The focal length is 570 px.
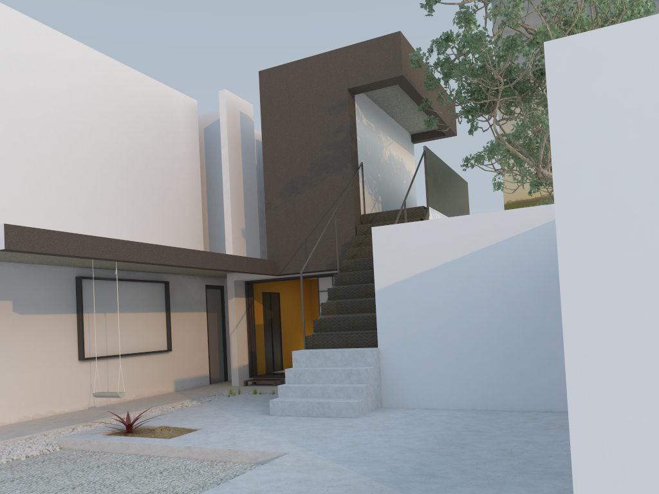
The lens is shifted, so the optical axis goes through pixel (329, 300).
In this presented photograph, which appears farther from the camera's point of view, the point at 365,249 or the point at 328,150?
the point at 328,150

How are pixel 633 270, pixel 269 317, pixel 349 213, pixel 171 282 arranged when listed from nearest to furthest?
1. pixel 633 270
2. pixel 349 213
3. pixel 171 282
4. pixel 269 317

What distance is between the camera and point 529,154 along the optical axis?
9.14 m

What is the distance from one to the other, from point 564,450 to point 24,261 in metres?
7.05

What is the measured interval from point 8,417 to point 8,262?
209 cm

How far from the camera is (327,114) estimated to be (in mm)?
9786

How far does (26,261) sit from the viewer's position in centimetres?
775

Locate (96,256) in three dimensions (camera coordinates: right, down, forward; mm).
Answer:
(-2727, -511, 6643)

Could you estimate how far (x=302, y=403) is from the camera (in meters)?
6.65

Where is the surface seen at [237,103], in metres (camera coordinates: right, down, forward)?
(-1.85, -3.99, 11.49)

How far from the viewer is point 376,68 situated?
9.40 meters

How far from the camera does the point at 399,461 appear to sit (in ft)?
14.3

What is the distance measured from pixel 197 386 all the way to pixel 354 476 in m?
7.62

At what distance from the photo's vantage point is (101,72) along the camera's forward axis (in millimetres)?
9414

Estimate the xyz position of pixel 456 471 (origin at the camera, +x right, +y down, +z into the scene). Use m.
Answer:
(0.89, 1.20, 4.00)

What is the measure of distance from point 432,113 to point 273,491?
9.07 meters

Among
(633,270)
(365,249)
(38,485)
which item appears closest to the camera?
(633,270)

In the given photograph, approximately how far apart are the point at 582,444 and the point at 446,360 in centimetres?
434

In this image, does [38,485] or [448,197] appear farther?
[448,197]

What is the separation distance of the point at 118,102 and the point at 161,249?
365cm

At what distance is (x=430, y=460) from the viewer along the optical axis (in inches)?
171

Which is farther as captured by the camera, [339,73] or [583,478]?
[339,73]

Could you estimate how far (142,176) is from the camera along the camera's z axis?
33.2ft
